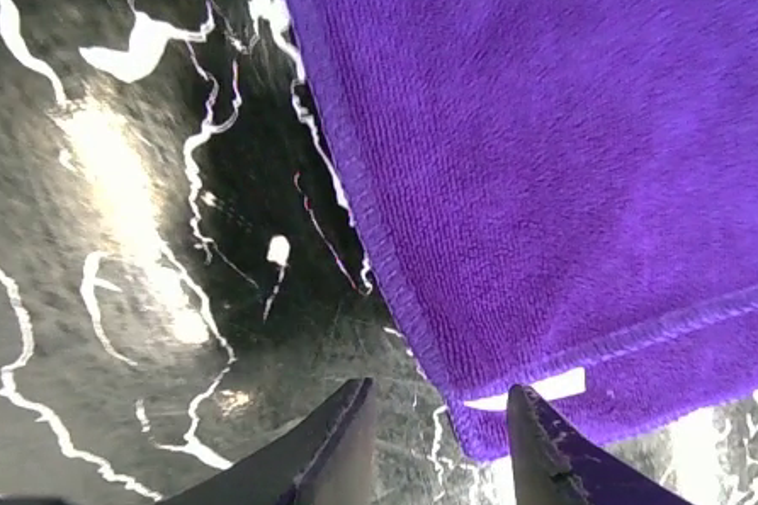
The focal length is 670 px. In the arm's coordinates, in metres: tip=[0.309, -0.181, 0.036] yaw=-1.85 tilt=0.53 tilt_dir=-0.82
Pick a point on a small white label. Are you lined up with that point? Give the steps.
Small white label: pixel (570, 383)
Spot straight below the gripper: (428, 381)
Offset right in the picture: about 0.039 m
Offset up in the picture: about -0.008 m
Picture right, in the arm's axes = (cos(yaw), sin(yaw)) = (cos(-1.85), sin(-1.85)) = (-0.276, -0.961)
Picture up, in the arm's axes = (-sin(yaw), cos(yaw)) = (0.961, -0.276)
Move = offset right * picture right + offset up * picture up = 0.039 * (-0.276, -0.961) + (-0.008) * (0.961, -0.276) = (-0.018, -0.035) m
New position = tip + move = (0.309, -0.181) + (-0.018, -0.035) = (0.291, -0.216) m
Length of the move = sqrt((-0.018)^2 + (-0.035)^2) = 0.039 m
Lined up (within 0.02 m)? 0.039 >= 0.02, so no
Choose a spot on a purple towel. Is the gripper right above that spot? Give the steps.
Purple towel: pixel (660, 148)
Spot straight below the gripper: (428, 381)
Offset right in the picture: about 0.055 m
Offset up in the picture: about 0.052 m
Picture right, in the arm's axes = (cos(yaw), sin(yaw)) = (cos(-1.85), sin(-1.85)) = (-0.276, -0.961)
Picture up, in the arm's axes = (-sin(yaw), cos(yaw)) = (0.961, -0.276)
Move = offset right * picture right + offset up * picture up = 0.055 * (-0.276, -0.961) + 0.052 * (0.961, -0.276) = (0.035, -0.067) m
New position = tip + move = (0.309, -0.181) + (0.035, -0.067) = (0.344, -0.248) m
Length of the move = sqrt(0.035^2 + (-0.067)^2) = 0.076 m
Lined up (within 0.02 m)? 0.076 >= 0.02, so no
